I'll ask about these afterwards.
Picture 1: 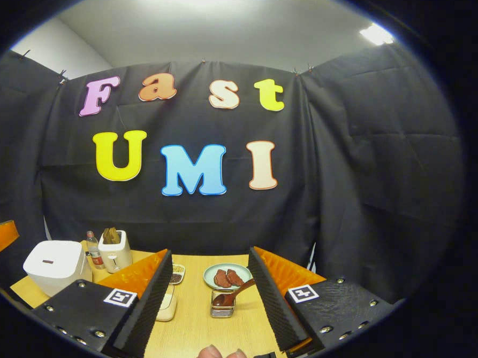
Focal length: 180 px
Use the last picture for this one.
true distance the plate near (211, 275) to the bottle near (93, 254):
0.498 m
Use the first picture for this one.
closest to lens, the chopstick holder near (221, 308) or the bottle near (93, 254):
the chopstick holder
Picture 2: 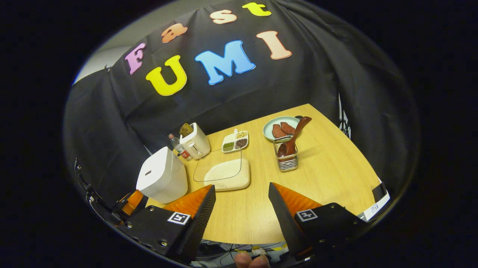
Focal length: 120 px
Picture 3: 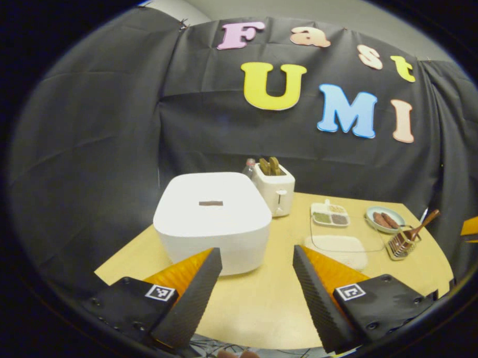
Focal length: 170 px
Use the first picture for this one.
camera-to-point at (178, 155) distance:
0.828 m
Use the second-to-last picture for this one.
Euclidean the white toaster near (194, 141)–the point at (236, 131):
0.257 m
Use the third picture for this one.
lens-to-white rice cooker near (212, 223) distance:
0.309 m
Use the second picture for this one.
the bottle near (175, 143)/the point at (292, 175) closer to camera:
the point at (292, 175)
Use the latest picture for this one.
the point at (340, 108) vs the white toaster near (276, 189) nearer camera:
the white toaster near (276, 189)
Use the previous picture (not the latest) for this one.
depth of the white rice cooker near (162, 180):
0.366 m
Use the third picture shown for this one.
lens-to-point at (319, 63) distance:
0.624 m
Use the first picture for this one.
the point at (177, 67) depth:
0.793 m
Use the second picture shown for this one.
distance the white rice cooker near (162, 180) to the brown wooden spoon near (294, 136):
0.509 m
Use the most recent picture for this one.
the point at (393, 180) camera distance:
0.728 m
